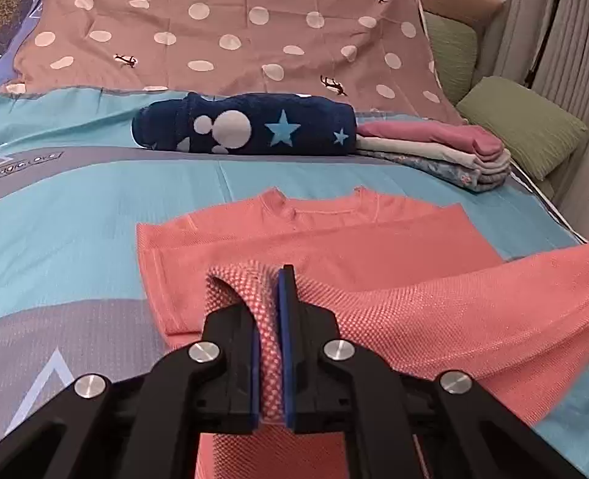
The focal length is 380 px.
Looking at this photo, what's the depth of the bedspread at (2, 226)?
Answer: 36.9 cm.
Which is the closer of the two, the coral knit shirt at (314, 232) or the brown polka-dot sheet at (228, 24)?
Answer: The coral knit shirt.
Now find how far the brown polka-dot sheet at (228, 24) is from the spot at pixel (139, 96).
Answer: 50.0 cm.
